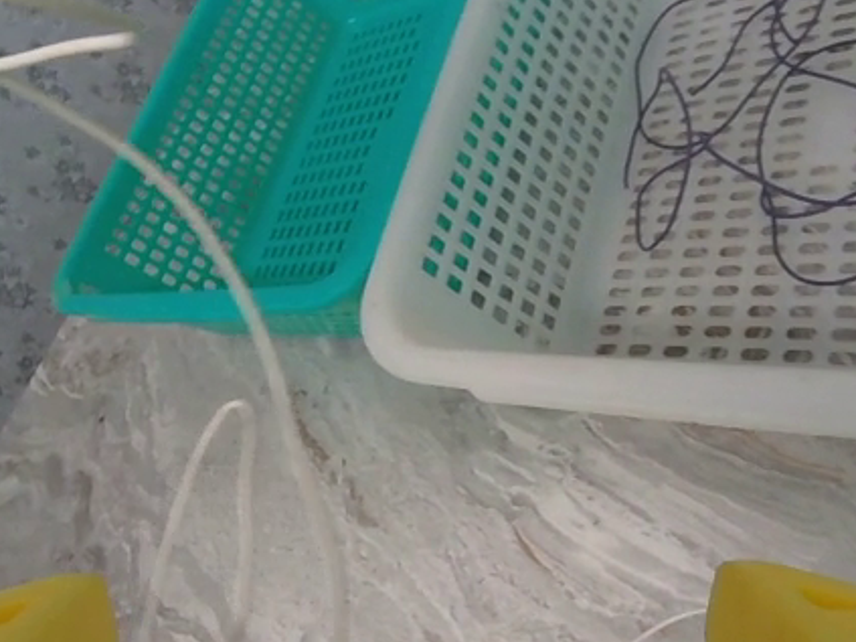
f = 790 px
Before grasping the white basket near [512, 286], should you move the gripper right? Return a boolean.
true
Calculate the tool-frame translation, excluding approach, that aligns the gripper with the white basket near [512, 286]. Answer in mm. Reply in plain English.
The gripper should go 48 mm right and 66 mm down.
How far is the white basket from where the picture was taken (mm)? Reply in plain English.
Roughly 342 mm.
